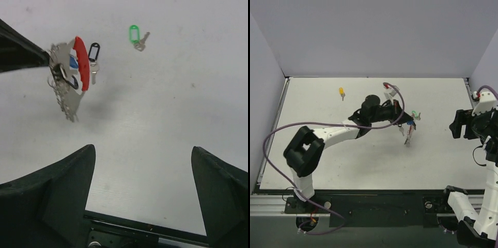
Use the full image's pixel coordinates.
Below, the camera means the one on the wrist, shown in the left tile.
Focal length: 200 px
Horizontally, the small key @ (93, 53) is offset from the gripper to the left.
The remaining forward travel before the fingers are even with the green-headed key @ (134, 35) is 38.9 centimeters.
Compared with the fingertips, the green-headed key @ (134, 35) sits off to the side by 2.7 centimeters left.
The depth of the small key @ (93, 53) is 47.9 centimeters.
